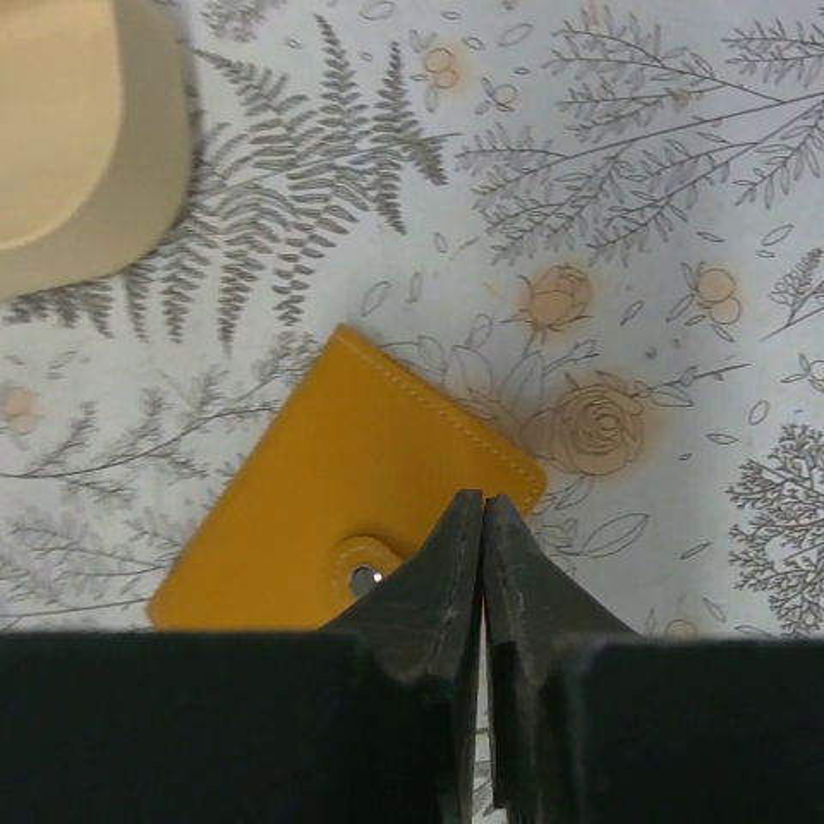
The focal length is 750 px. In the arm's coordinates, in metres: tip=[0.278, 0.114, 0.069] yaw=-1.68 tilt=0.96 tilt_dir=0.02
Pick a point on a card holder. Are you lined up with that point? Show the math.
Card holder: at (361, 462)
Where the gripper would land, going straight down: (528, 501)
Error right in the image ≈ -0.043 m
Error up in the image ≈ 0.011 m
Image right, in the arm's axes = (cos(yaw), sin(yaw)) = (cos(-1.68), sin(-1.68)) = (-0.109, -0.994)
Image up, in the arm's axes = (-sin(yaw), cos(yaw)) = (0.994, -0.109)
Move = error right × image right + error up × image up = -0.043 × (-0.109, -0.994) + 0.011 × (0.994, -0.109) = (0.016, 0.042) m
New position = tip + move = (0.278, 0.114) + (0.016, 0.042) = (0.294, 0.156) m
Length of the move = √(0.016² + 0.042²) = 0.045 m
Lined up (within 0.02 m)? 0.045 ≥ 0.02, so no
